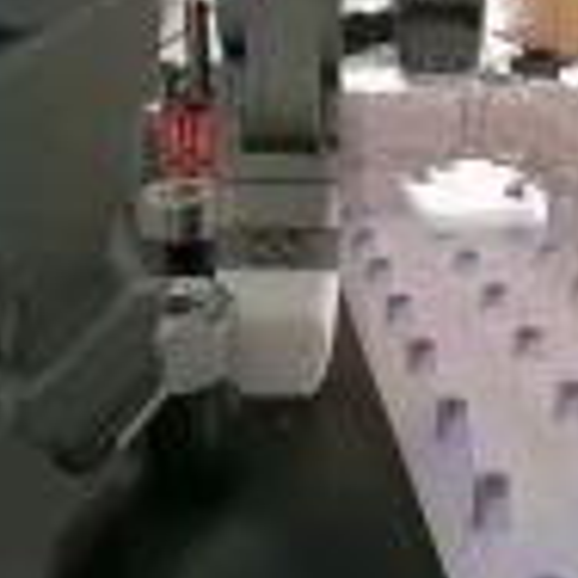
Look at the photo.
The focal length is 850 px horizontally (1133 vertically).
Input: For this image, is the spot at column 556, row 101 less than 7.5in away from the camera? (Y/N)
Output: N.
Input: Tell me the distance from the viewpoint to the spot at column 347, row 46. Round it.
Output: 108cm.
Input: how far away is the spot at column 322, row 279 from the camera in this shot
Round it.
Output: 13cm.
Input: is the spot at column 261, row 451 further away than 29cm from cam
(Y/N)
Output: N.
